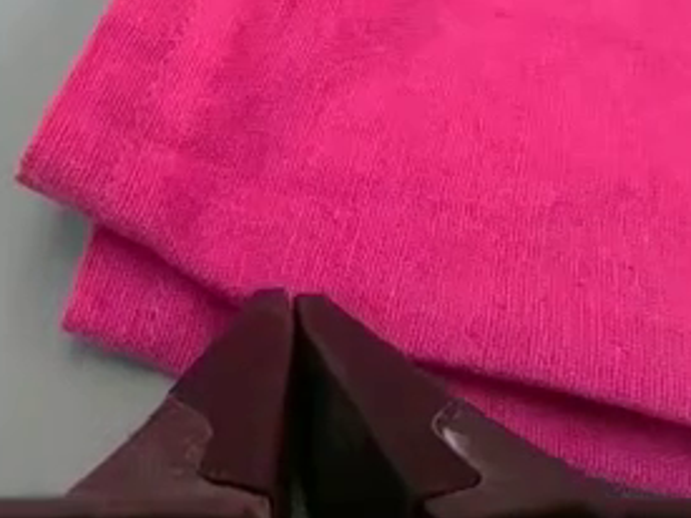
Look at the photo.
I need to know which of the spot at (516, 13) and the spot at (488, 260) is farther from the camera. Answer in a sentence.
Answer:
Between the spot at (516, 13) and the spot at (488, 260), the object deeper in the scene is the spot at (516, 13).
How much distance lies between the spot at (461, 370) and the spot at (267, 463), point to point? Answer in a sentence.
Answer:
The actual distance between the spot at (461, 370) and the spot at (267, 463) is close to 6.2 cm.
is the spot at (267, 463) more distant from the lens than the spot at (400, 76)
Answer:
Nope
From the spot at (400, 76), how far is the spot at (488, 260)? Answer in a sentence.
Answer:
The distance from the spot at (400, 76) to the spot at (488, 260) is 3.4 cm.
Can you estimate how far the spot at (551, 227) is from the spot at (516, 13)? Answer in a sentence.
Answer:
Measured point to point, the spot at (516, 13) and the spot at (551, 227) are 4.1 cm apart.
please estimate depth for the spot at (551, 227)
Answer in a sentence.
Answer:
From the lens, the spot at (551, 227) is about 13.1 cm away.
Along the viewing direction, how far away is the spot at (461, 370)? Answer in a sentence.
Answer:
The spot at (461, 370) lies at roughly 12.3 cm from the camera.
i need the depth for the spot at (604, 164)
Answer in a sentence.
Answer:
The image puts the spot at (604, 164) at a depth of 13.8 cm.
